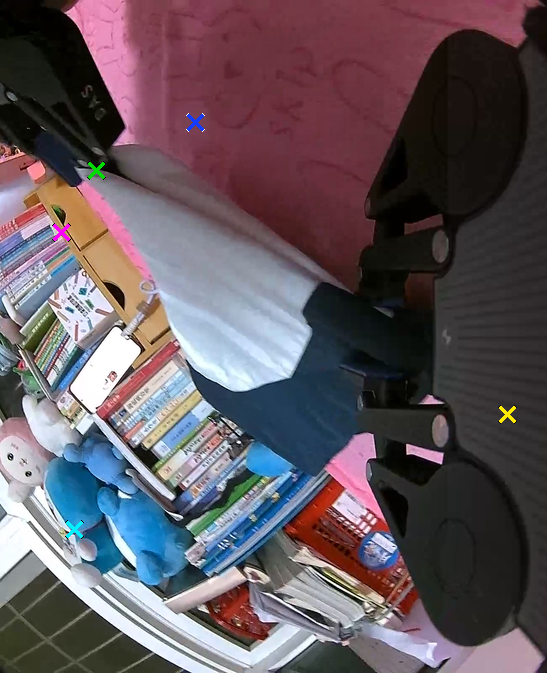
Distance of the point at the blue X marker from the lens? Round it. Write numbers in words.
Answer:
Eighteen centimetres.
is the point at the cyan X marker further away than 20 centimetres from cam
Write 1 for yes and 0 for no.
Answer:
1
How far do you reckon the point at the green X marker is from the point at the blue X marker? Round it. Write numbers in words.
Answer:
Nine centimetres.
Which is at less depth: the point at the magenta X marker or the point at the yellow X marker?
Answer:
The point at the yellow X marker.
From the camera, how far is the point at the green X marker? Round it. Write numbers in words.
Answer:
Thirteen centimetres.
